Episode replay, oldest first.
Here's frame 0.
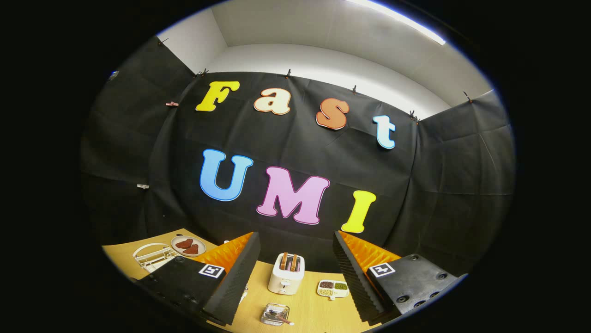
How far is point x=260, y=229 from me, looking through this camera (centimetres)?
76 centimetres.
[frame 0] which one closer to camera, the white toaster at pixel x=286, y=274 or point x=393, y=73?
The white toaster at pixel x=286, y=274.
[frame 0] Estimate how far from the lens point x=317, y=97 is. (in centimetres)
88 centimetres.
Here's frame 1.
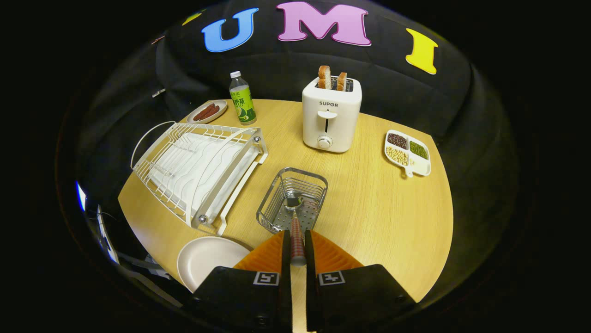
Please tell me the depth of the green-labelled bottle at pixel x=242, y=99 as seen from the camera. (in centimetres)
37 centimetres.
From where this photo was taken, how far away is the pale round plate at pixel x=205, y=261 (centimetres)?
20 centimetres.
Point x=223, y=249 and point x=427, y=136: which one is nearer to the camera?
Point x=223, y=249.
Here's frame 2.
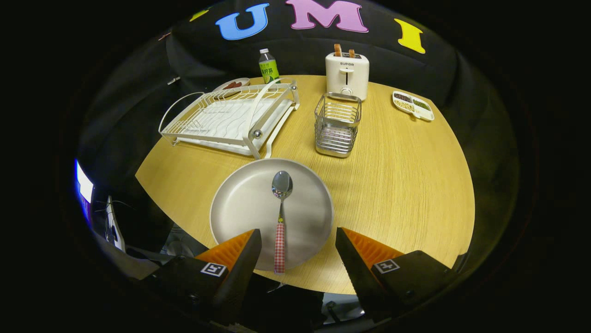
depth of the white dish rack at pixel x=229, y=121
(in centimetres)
38 centimetres.
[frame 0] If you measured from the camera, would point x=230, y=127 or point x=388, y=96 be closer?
Point x=230, y=127.
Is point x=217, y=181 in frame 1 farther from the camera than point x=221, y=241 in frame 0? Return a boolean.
False
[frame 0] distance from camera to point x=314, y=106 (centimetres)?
87 centimetres.
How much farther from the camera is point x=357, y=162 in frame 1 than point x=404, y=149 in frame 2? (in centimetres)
7 centimetres.
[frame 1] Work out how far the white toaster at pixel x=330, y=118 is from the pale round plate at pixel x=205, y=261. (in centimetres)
39 centimetres.
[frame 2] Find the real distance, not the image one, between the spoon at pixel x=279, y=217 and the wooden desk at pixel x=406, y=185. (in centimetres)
22 centimetres.
